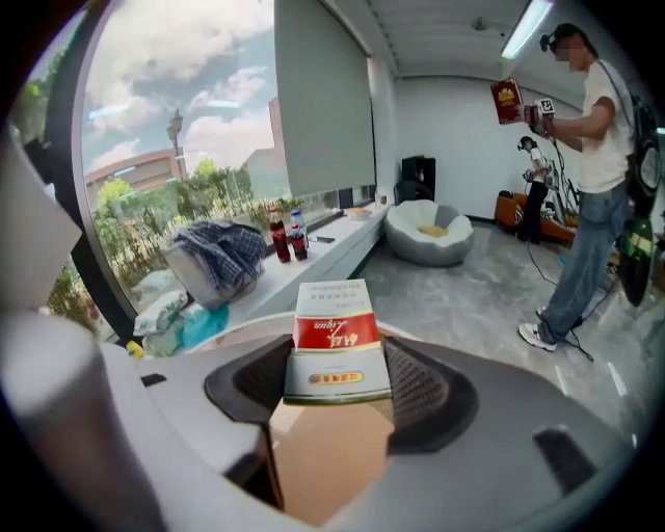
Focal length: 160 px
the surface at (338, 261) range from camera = 2.9 ft.
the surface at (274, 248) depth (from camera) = 2.7 ft.
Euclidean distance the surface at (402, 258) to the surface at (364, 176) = 3.3 ft.
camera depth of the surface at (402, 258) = 4.6 ft.
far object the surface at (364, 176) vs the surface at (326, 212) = The surface at (364, 176).
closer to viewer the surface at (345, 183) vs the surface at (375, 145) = The surface at (345, 183).
